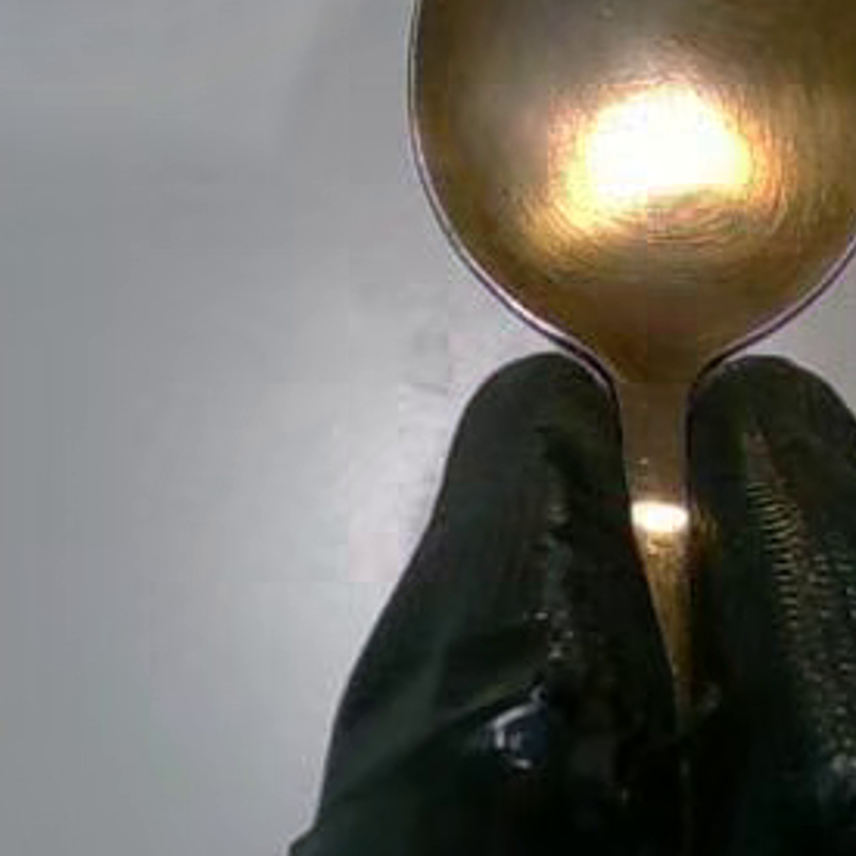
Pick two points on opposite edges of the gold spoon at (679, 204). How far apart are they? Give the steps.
Physical size ~ 4.2 cm
Endpoints: (408, 100), (841, 267)
Apparent size = sqrt((841 - 408)**2 + (267 - 100)**2) = 464 px
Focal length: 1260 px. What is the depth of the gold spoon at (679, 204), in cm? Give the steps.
Depth = focal length * physical size / apparent size = 1260 * 4.2 / 464 = 11.4 cm
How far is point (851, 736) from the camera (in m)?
0.061
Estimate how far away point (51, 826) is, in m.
0.124
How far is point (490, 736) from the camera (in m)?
0.061
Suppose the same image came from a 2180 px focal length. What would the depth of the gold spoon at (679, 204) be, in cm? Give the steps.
Depth = focal length * physical size / apparent size = 2180 * 4.2 / 464 = 19.7 cm
